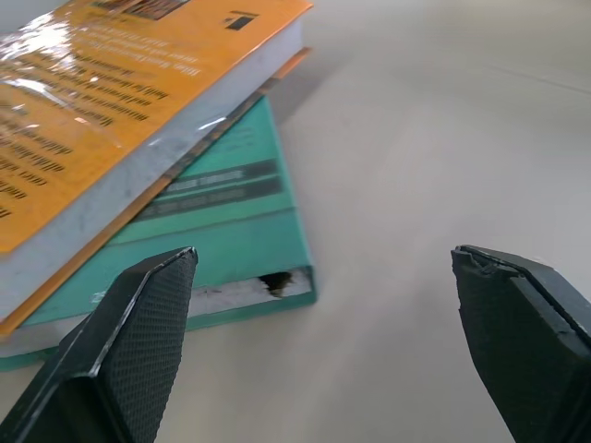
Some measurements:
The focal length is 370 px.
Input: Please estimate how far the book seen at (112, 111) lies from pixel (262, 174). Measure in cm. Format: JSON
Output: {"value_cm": 7.5}
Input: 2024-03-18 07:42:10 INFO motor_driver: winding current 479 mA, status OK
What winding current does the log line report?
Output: 479 mA
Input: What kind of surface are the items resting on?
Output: A plain, pale greyish surface
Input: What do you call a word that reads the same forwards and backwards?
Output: A palindrome
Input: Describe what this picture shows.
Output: Two black gripper fingers reach in from the bottom corners over a pale surface, where an orange book lies on top of a green one at the left.
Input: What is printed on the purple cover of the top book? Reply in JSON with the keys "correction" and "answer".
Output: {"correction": "The top book's cover is orange, not purple.", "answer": "Lines of small text"}
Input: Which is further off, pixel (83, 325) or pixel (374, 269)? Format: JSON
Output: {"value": "pixel (374, 269)"}
